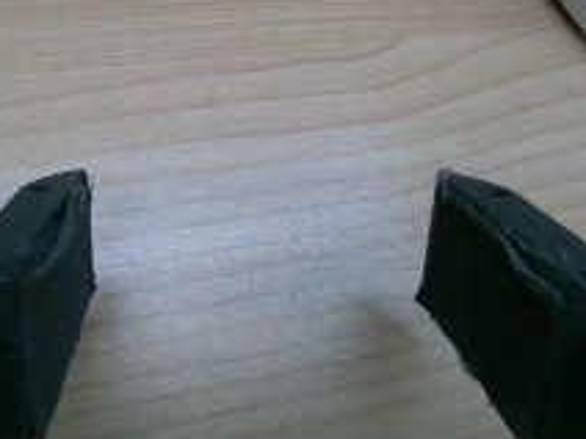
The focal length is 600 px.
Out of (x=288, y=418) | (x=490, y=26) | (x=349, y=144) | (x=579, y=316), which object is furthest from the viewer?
(x=490, y=26)

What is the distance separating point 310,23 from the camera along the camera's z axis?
150 millimetres

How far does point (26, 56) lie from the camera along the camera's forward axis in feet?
0.429

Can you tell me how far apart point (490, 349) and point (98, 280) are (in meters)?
0.067

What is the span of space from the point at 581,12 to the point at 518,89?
28mm

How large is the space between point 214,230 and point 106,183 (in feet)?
0.080

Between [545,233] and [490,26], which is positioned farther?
[490,26]

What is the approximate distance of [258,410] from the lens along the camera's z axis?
105mm

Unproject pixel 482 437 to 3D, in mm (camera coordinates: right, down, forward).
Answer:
(32, 37, 111)

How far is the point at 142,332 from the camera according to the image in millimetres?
107

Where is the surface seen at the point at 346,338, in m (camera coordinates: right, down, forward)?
(0.009, 0.022, 0.114)

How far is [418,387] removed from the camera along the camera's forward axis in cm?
11.3

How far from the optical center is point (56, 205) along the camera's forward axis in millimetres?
80

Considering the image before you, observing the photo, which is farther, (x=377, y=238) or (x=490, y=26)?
(x=490, y=26)

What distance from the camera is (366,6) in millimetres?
156

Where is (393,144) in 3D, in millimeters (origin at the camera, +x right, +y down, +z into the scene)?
(22, -17, 137)

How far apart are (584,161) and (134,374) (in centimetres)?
10.8

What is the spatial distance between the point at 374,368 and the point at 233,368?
0.083ft

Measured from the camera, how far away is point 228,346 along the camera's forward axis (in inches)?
4.31

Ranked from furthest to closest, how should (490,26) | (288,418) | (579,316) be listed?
(490,26) → (288,418) → (579,316)

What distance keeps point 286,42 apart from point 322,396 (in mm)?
83

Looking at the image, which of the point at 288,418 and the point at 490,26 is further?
the point at 490,26

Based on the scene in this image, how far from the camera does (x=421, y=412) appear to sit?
111mm
